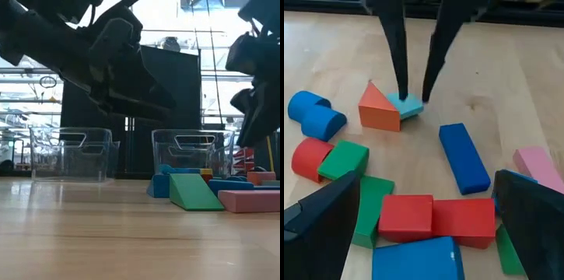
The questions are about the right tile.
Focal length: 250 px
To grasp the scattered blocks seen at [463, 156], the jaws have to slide right.
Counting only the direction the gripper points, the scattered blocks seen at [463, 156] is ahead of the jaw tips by 11 cm.
